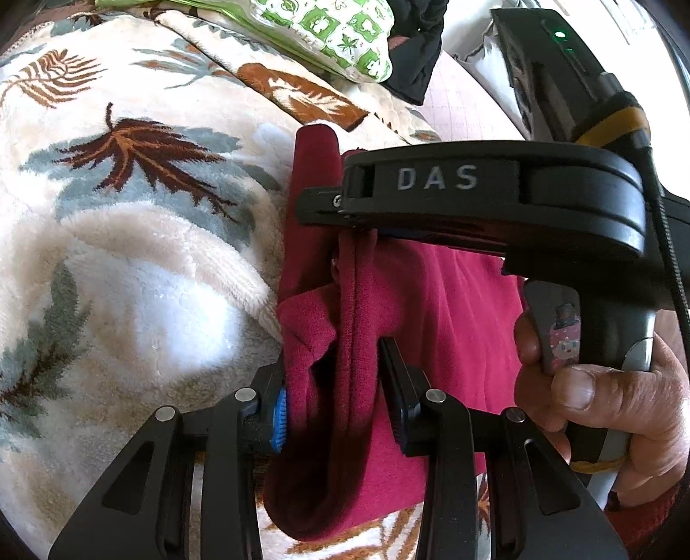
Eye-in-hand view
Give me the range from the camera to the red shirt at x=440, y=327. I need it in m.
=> 0.144
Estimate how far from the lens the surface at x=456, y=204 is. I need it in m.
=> 0.053
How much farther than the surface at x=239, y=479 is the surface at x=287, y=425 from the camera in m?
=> 0.036
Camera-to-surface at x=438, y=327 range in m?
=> 0.143
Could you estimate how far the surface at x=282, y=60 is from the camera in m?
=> 0.244
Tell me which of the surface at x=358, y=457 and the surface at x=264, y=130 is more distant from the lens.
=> surface at x=264, y=130
